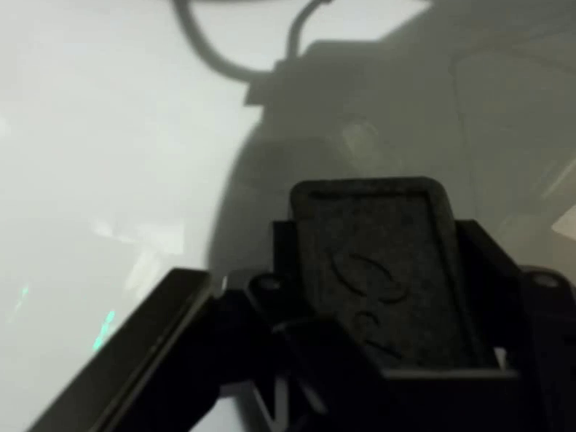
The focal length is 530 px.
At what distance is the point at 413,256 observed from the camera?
16.2 centimetres

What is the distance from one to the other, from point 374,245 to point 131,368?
3.55 inches

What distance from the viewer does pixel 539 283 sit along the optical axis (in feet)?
0.410

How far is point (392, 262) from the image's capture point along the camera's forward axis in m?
0.161

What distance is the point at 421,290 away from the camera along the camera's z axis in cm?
15.6

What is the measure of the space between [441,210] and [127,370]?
11.1cm

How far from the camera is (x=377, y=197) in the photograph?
0.571 ft

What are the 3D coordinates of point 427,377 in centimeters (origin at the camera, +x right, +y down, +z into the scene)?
(2.5, 2.9, 9.7)

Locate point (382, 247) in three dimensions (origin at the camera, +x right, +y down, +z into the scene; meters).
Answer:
(0.029, 0.009, 0.164)

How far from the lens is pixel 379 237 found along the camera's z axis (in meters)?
0.165

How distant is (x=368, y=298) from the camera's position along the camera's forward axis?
15.5 cm

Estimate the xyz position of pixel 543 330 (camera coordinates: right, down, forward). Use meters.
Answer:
(0.048, 0.021, 0.101)

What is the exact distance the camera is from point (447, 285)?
15.9 centimetres

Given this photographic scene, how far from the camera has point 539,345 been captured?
97 millimetres
